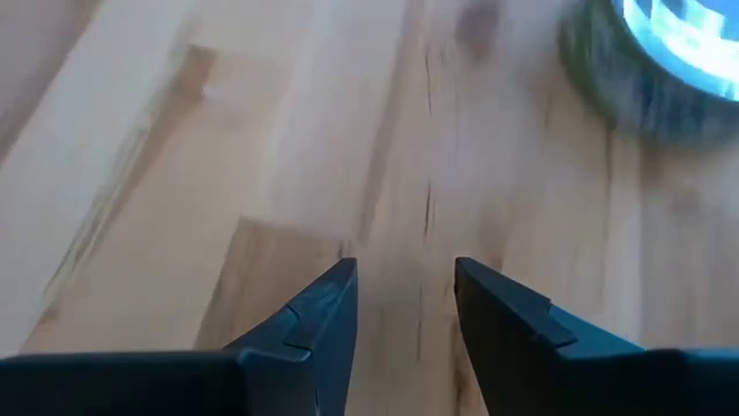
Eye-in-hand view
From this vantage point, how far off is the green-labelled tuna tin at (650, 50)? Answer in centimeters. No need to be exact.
about 11 cm

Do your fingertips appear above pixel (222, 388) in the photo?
yes

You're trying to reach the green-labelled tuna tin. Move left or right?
right

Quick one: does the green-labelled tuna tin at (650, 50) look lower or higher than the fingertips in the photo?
higher

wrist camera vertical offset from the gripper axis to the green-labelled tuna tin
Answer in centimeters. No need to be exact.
up: 6 cm

